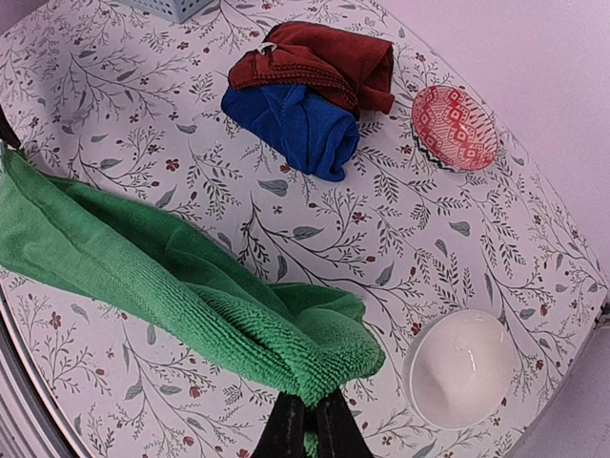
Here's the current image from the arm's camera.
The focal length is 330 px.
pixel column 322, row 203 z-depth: 0.35 meters
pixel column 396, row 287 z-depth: 0.33 meters
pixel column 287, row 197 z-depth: 0.35 meters
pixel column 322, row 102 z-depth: 0.30 meters
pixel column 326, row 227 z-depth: 0.34 meters
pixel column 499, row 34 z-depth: 0.33 meters
